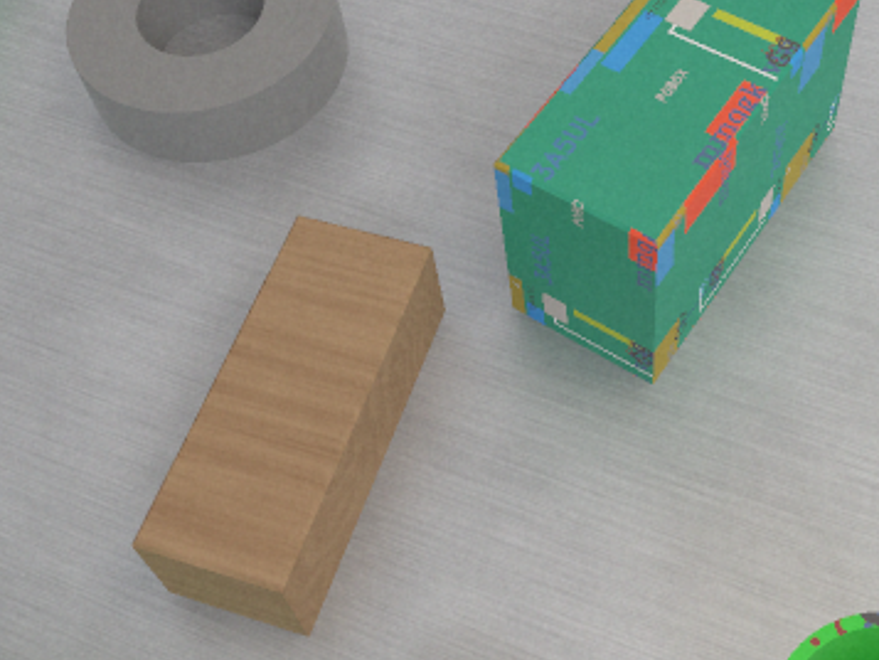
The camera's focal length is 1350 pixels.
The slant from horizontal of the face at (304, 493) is 2°.
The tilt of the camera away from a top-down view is 31°.
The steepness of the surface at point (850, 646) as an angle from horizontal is 89°.
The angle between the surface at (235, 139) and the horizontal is 90°.
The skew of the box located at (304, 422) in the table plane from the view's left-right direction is 70°.
